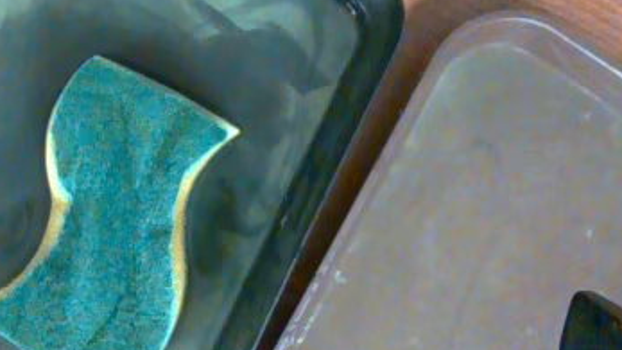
Am I to the right of the sponge located at column 86, row 309, meaning I should slide left? True or false?
True

How far forward, along the gripper's axis, is the sponge located at column 86, row 309 from the tips of the jaws? Round it. Tell me briefly.
9 cm ahead.

